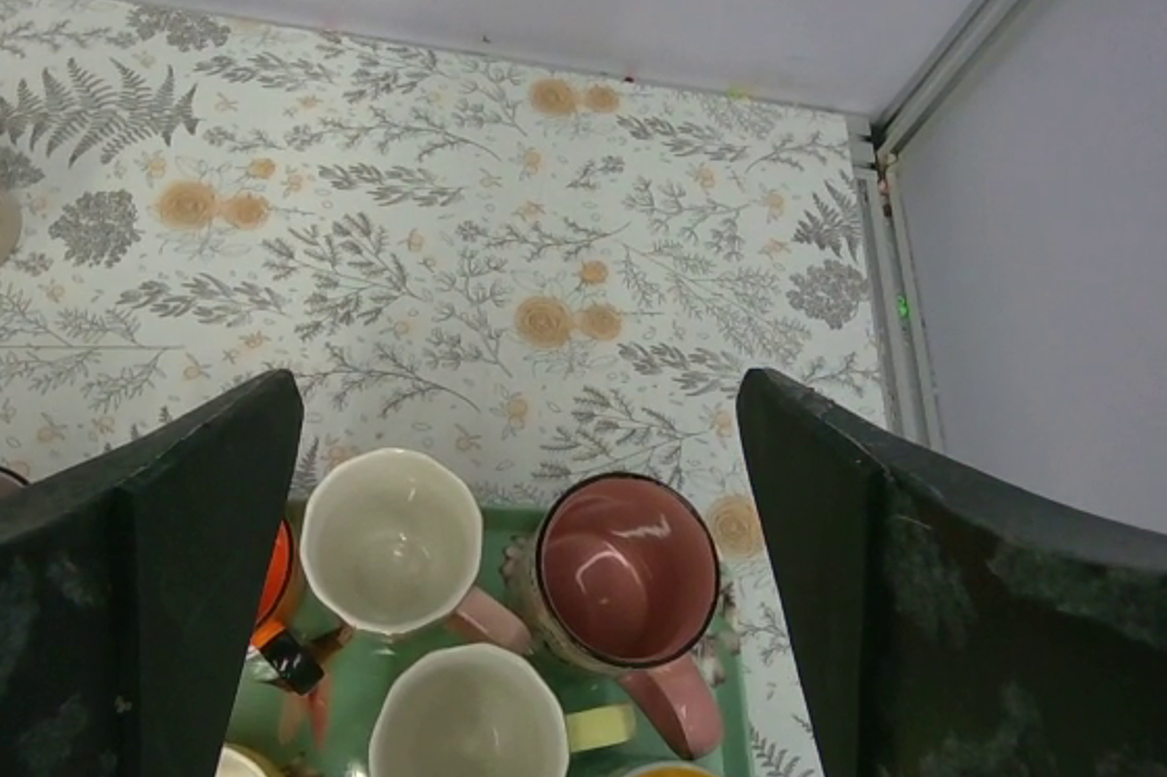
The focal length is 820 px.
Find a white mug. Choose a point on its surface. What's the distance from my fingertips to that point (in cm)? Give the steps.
Where the fingertips would meet: at (513, 394), depth ≈ 14.9 cm
White mug: at (388, 542), depth ≈ 42.4 cm
Forward = object depth − fingertip depth = 42.4 − 14.9 = 27.5 cm
Right of the fingertips ≈ -6.8 cm
Down from the fingertips ≈ 11.3 cm
Straight-line distance = √(forward² + right² + down²) = √(27.5² + (-6.8)² + 11.3²) = 30.5 cm
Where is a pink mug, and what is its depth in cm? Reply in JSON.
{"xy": [622, 565], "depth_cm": 47.9}
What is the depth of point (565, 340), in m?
0.56
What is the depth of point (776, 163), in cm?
66.1
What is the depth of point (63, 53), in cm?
61.7
